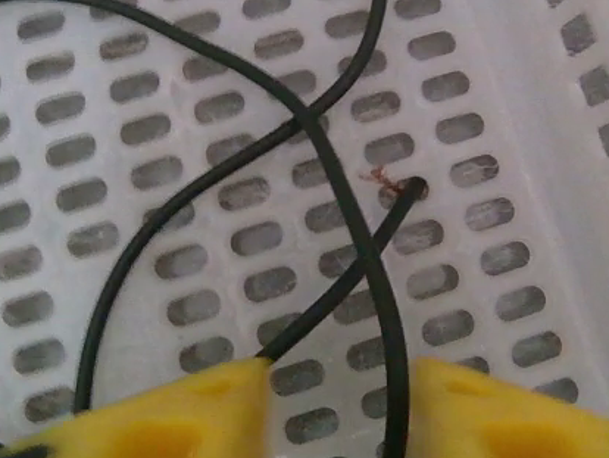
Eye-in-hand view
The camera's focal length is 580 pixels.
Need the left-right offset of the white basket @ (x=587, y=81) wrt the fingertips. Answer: 0.046 meters right
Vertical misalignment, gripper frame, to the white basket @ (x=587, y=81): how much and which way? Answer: 0.040 meters up
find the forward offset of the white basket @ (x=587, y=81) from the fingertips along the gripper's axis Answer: 0.035 meters
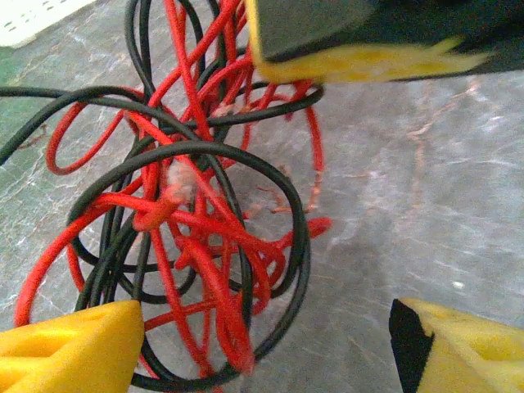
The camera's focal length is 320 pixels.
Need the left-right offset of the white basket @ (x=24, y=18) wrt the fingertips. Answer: 0.175 meters left
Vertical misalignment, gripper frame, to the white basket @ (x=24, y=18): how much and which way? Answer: 0.088 meters up
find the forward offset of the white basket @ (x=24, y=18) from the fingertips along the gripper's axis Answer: 0.197 meters
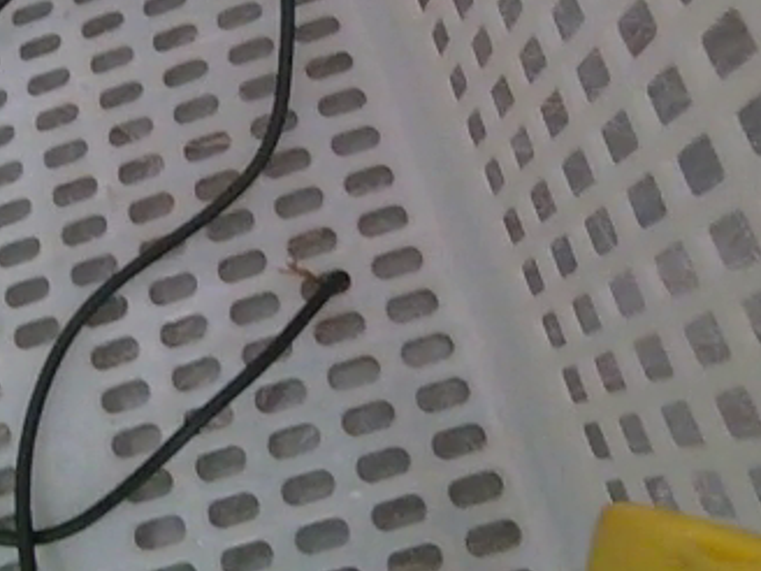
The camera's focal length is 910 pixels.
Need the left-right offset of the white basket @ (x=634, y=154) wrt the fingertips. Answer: 0.055 meters right
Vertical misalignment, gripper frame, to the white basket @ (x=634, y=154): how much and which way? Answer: 0.022 meters up
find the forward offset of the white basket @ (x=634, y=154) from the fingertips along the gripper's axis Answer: 0.053 meters
